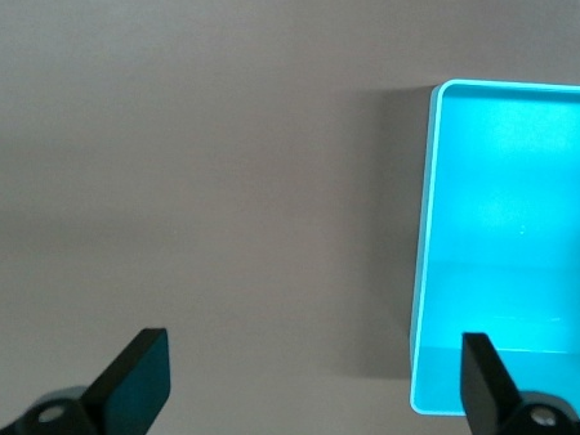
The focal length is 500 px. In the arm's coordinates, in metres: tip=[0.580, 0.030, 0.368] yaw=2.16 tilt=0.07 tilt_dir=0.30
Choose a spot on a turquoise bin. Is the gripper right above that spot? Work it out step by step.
Turquoise bin: at (565, 191)
Going straight down, the gripper lands at: (344, 159)
Gap right in the picture ≈ 0.225 m
Gap up in the picture ≈ -0.036 m
Picture right, in the arm's axes = (cos(yaw), sin(yaw)) = (cos(2.16), sin(2.16)) = (-0.556, 0.831)
Picture up, in the arm's axes = (-sin(yaw), cos(yaw)) = (-0.831, -0.556)
Move = gap right * picture right + gap up * picture up = 0.225 * (-0.556, 0.831) + (-0.036) * (-0.831, -0.556) = (-0.095, 0.207) m
Target = tip + move = (0.580, 0.030) + (-0.095, 0.207) = (0.485, 0.237) m
Distance to move = sqrt((-0.095)^2 + 0.207^2) = 0.228 m
Lined up (within 0.02 m)? 0.228 >= 0.02, so no
